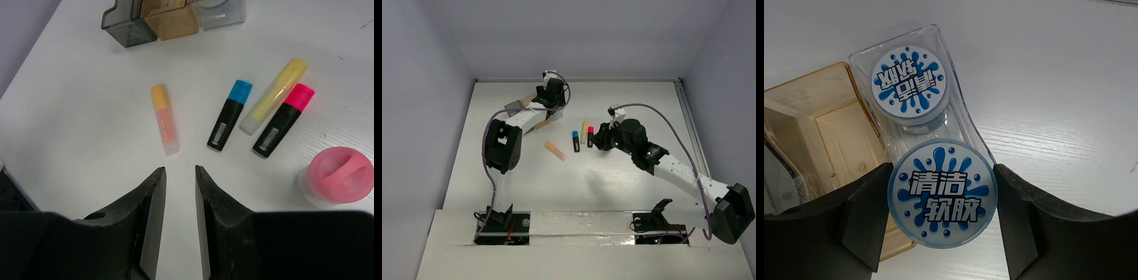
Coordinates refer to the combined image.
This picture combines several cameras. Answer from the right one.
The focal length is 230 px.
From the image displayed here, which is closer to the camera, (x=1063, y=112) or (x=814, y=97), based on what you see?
(x=814, y=97)

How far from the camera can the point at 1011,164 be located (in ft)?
0.81

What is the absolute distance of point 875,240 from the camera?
3.30 inches

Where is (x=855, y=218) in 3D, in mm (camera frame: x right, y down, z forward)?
(-28, 22, 67)

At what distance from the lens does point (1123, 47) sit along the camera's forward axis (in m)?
0.27

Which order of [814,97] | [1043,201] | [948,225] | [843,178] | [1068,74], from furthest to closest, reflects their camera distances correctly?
[1068,74], [843,178], [814,97], [948,225], [1043,201]

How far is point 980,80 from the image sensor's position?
256mm

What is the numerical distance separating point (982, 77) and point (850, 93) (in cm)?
14.2

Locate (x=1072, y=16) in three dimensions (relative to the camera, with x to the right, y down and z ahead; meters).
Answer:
(0.143, -0.151, 0.268)

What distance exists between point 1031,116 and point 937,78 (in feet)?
0.41

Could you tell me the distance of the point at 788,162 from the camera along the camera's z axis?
0.633 ft

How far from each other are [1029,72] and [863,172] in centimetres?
21.3

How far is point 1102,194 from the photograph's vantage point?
245mm

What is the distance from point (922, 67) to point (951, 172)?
0.10 metres

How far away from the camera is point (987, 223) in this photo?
114mm

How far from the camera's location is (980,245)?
0.24 m

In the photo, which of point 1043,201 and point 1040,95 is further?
point 1040,95
